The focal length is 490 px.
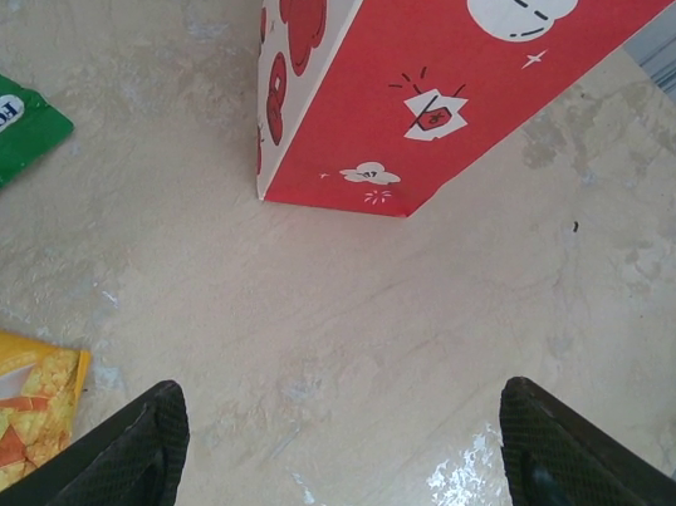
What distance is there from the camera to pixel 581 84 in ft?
1.535

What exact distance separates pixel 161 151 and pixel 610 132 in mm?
402

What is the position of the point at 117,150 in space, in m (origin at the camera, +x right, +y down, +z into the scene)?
(-0.142, -0.066, 0.311)

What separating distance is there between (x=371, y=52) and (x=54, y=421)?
9.09 inches

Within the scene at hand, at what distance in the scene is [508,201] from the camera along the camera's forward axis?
0.394 meters

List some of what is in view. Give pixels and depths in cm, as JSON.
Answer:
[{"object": "bag", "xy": [442, 62], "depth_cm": 19.9}]

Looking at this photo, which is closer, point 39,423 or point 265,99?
point 39,423

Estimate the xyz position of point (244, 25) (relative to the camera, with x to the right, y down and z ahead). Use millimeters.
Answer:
(-72, -176, 370)

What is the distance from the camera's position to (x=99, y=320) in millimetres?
277

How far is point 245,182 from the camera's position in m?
0.331

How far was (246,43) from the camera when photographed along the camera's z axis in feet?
1.201

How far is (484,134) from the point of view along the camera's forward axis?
25.2 centimetres

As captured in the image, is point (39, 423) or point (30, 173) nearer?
point (39, 423)

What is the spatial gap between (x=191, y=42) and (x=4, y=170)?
155 mm

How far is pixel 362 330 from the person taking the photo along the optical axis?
32.3 centimetres

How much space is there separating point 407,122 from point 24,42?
10.38 inches

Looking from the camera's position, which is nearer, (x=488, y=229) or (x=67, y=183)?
(x=67, y=183)

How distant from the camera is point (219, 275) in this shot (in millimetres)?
306
